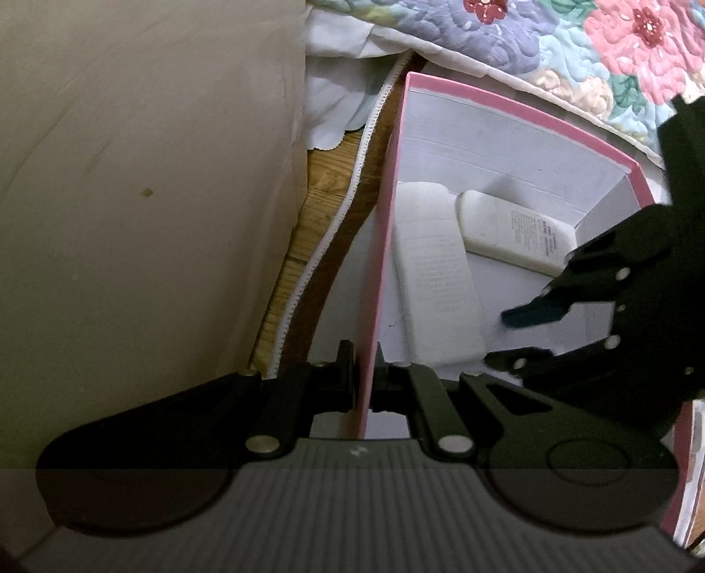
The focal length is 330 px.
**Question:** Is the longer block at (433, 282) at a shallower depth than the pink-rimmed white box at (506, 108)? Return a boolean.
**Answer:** false

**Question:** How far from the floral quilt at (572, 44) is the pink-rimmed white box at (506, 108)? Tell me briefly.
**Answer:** Around 12.8 cm, point to point.

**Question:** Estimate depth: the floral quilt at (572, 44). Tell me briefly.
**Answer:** Somewhere near 18.1 cm.

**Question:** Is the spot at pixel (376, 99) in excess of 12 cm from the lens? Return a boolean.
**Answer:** true

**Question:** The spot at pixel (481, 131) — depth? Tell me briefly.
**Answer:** Looks like 19.6 cm.

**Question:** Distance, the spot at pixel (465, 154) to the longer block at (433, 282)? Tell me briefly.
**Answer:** Just about 9.6 cm.

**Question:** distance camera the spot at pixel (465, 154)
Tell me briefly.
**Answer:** Somewhere near 21.8 cm.

